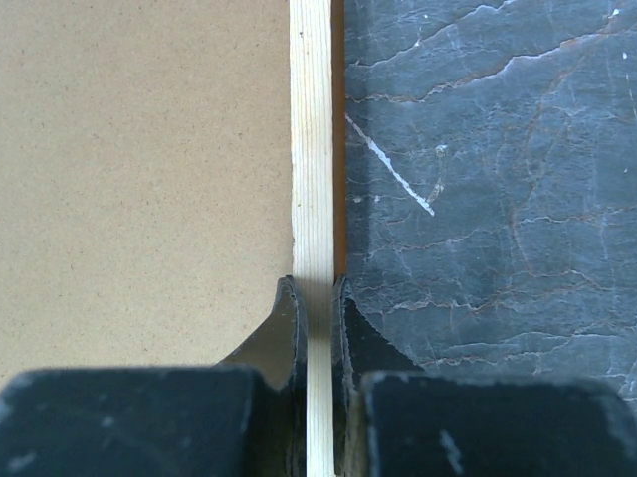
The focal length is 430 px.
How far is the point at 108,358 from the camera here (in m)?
0.178

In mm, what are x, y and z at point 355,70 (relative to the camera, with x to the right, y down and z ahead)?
(14, -63, 161)

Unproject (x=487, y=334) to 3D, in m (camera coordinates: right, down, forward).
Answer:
(0.059, 0.034, 0.148)

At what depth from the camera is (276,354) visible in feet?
0.268

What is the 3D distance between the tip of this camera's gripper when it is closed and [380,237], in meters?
0.029

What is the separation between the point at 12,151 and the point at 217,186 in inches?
3.88

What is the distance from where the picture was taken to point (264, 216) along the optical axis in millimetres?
163

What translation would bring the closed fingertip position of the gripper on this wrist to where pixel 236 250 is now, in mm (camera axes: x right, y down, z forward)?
(-33, -13, 16)

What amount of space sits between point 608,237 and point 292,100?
0.374ft

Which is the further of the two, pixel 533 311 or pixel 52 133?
pixel 52 133

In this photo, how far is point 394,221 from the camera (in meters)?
0.157

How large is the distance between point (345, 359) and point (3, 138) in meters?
0.191

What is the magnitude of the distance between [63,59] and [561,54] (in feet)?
0.633

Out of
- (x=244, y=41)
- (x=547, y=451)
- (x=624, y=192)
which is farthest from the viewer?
(x=244, y=41)

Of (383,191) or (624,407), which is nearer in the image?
(624,407)

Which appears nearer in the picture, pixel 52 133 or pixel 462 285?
pixel 462 285

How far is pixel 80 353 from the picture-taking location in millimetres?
182

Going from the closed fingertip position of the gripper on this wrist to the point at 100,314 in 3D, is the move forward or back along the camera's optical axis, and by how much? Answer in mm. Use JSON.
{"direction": "forward", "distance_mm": 29}

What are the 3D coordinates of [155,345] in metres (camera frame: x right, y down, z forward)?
(-0.065, 0.043, 0.173)

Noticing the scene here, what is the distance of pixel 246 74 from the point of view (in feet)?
0.535

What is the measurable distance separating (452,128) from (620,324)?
86mm

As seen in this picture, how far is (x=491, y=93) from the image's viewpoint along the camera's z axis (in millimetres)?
148

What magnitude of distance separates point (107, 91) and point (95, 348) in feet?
0.347

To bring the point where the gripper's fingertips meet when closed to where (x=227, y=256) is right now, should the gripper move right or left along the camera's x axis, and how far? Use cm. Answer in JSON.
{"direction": "left", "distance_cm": 3.6}

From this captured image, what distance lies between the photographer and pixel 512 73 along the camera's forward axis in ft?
0.480

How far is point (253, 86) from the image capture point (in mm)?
163

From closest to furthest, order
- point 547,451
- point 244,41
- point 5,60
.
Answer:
point 547,451
point 244,41
point 5,60
